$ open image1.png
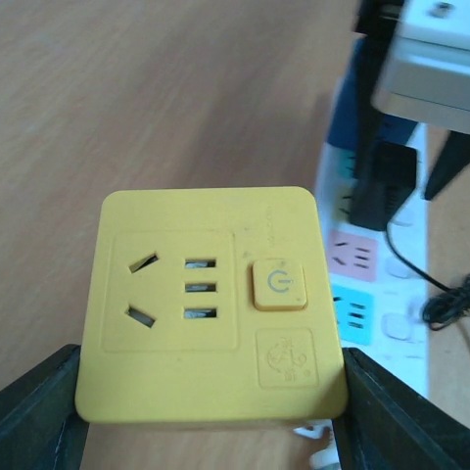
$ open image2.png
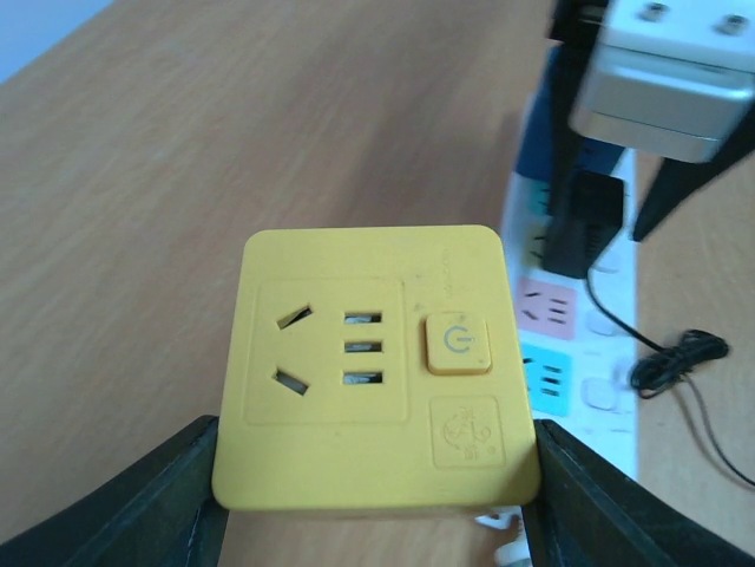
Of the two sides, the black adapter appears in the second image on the right.
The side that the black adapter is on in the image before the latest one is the right.
